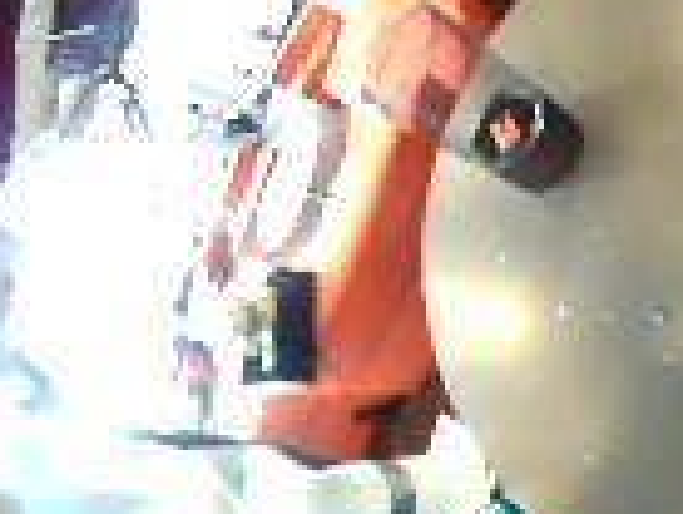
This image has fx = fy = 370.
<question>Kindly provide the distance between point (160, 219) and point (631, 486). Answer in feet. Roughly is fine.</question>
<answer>around 18 ft</answer>
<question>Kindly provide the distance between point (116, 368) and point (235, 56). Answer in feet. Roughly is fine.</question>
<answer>around 14 ft</answer>
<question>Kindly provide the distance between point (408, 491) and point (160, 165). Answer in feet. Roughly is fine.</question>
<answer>around 17 ft</answer>
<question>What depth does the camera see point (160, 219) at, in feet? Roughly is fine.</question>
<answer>around 16 ft</answer>
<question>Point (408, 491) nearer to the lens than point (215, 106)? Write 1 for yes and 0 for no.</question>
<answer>1</answer>
